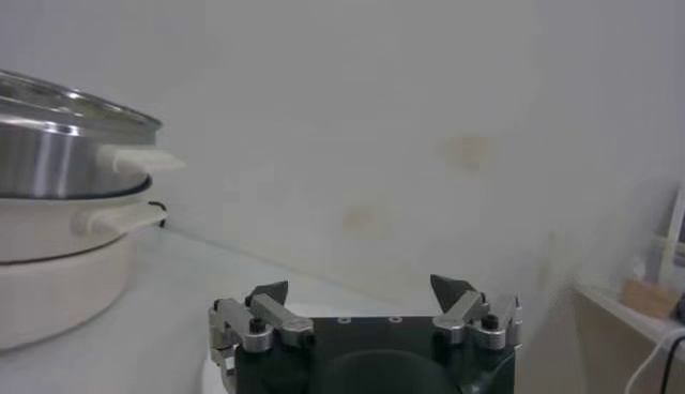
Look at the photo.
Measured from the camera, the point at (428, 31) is 0.601 meters away.
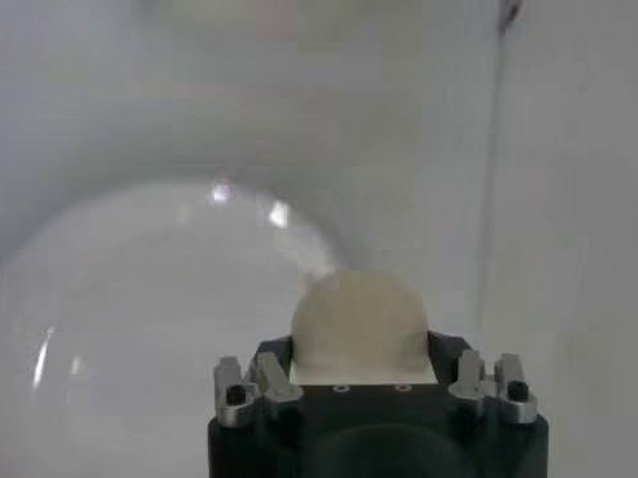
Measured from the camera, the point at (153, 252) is 0.362 meters away.
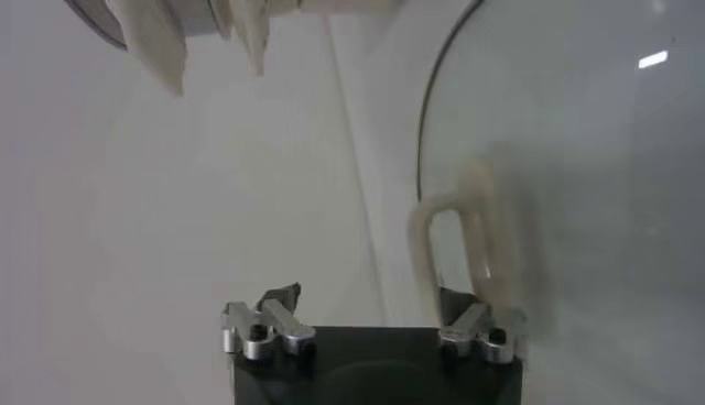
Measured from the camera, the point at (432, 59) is 0.268 meters away.
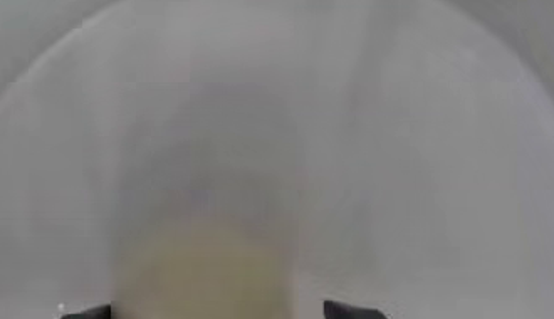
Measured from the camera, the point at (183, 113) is 0.232 meters away.
